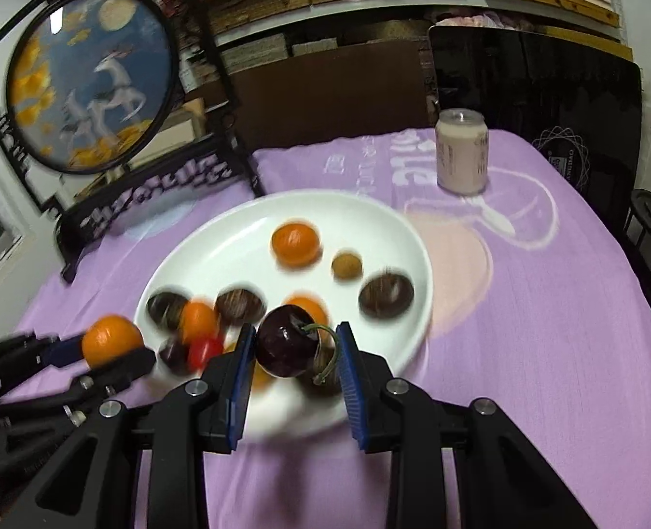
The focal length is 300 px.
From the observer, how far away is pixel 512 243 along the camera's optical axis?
243 mm

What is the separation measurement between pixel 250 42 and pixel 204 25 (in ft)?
2.487

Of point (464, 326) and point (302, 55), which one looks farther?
point (302, 55)

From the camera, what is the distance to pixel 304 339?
0.112m

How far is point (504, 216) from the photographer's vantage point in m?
0.273

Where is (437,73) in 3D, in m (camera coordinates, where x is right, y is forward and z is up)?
(0.375, 0.760, 0.605)

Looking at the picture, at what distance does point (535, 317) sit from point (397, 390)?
0.178 metres

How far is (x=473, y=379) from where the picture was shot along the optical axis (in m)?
0.169

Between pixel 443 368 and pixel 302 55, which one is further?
pixel 302 55

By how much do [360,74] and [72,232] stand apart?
3.086 ft

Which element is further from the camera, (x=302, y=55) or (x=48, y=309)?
(x=302, y=55)

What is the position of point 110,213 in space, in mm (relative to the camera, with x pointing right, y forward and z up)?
(-365, 406, 86)

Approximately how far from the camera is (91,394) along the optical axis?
0.303 ft

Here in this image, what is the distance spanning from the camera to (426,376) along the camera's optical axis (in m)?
0.182

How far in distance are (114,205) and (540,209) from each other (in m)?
0.611

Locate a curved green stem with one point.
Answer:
(325, 328)

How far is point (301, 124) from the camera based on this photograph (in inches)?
39.27

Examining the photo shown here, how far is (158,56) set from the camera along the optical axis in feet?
0.926
